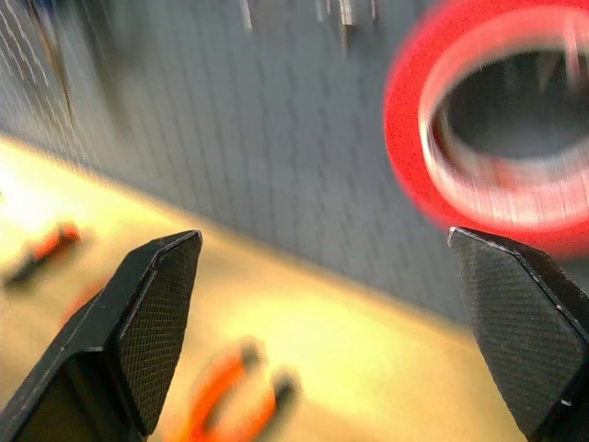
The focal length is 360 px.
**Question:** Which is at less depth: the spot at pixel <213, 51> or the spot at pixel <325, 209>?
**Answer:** the spot at pixel <213, 51>

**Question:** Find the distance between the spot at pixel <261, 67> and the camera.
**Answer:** 26.7 centimetres

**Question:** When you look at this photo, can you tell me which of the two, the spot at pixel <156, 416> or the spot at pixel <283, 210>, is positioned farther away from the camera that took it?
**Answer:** the spot at pixel <283, 210>

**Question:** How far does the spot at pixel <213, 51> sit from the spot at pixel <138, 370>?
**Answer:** 26.9 centimetres

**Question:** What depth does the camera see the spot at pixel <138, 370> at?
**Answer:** 6.4 centimetres

